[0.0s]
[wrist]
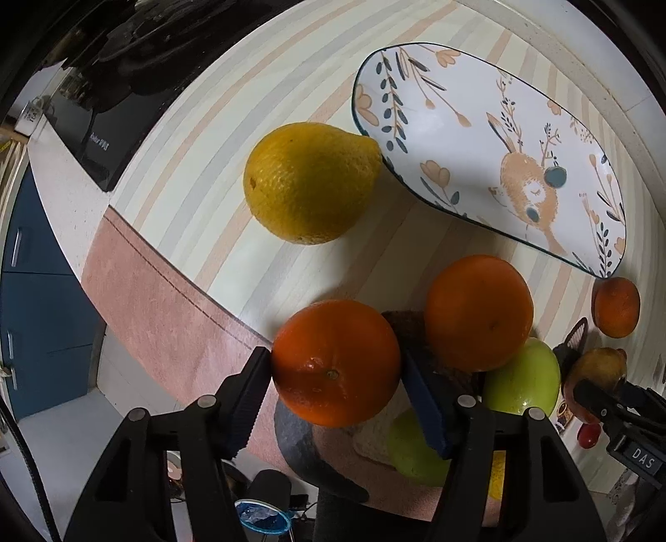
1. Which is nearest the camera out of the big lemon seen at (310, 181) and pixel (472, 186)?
the big lemon seen at (310, 181)
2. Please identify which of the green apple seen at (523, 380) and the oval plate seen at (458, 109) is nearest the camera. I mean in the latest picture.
the green apple
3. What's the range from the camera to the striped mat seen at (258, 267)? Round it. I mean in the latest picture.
15 centimeters
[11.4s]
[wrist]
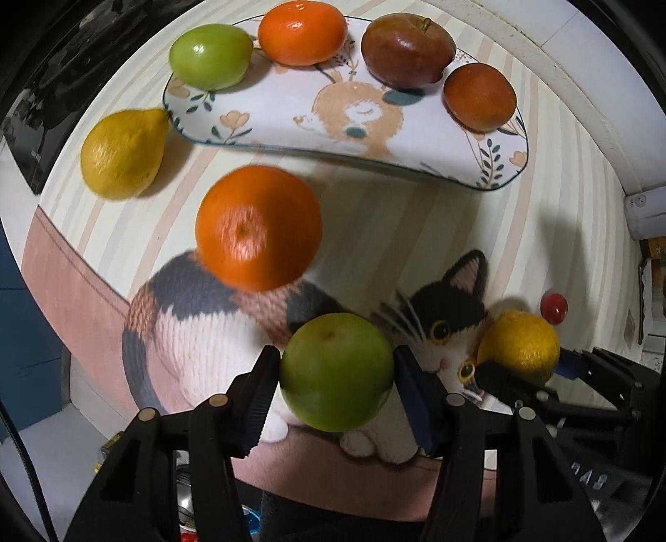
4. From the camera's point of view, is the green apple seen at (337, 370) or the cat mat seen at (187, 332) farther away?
the cat mat
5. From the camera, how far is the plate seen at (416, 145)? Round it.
15 centimeters
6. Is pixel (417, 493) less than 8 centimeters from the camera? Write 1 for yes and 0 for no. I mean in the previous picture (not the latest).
0
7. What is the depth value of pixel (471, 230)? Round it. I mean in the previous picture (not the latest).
15 centimeters
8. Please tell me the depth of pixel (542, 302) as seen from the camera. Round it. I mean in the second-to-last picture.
15 centimeters
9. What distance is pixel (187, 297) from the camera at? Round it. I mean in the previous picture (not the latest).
15 centimeters
